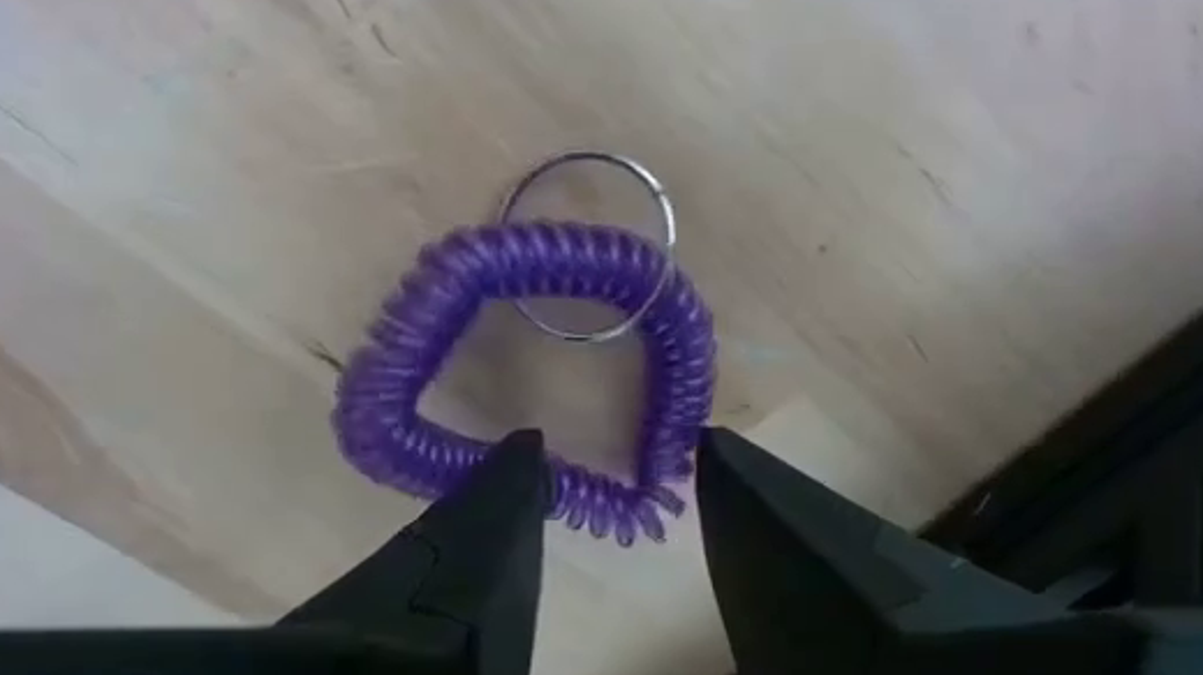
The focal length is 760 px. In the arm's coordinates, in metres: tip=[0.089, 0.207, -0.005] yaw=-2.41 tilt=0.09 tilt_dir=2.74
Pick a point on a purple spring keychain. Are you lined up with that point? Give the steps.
Purple spring keychain: at (535, 260)
Going straight down, the gripper lands at: (633, 466)
Gap right in the image ≈ -0.013 m
Gap up in the image ≈ 0.032 m
Image right, in the arm's axes = (cos(yaw), sin(yaw)) = (cos(-2.41), sin(-2.41)) = (-0.744, -0.668)
Image up, in the arm's axes = (-sin(yaw), cos(yaw)) = (0.668, -0.744)
Move = gap right × image right + gap up × image up = -0.013 × (-0.744, -0.668) + 0.032 × (0.668, -0.744) = (0.031, -0.015) m
Goal = tip + move = (0.089, 0.207) + (0.031, -0.015) = (0.120, 0.192) m
Length of the move = √(0.031² + (-0.015)²) = 0.034 m
Lined up (within 0.02 m)? 0.034 ≥ 0.02, so no
